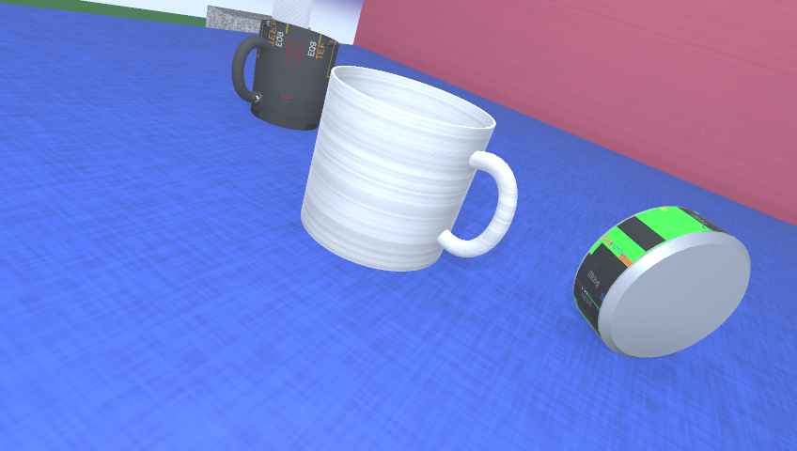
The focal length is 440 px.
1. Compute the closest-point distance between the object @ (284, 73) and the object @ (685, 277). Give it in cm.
27.6 cm
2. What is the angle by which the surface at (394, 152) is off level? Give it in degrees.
90 deg
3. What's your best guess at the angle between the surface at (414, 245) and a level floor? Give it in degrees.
89 deg
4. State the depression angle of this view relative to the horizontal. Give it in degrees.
27 deg
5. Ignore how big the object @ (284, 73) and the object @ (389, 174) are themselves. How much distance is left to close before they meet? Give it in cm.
11.9 cm
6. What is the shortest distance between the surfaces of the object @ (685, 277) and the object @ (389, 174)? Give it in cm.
4.6 cm
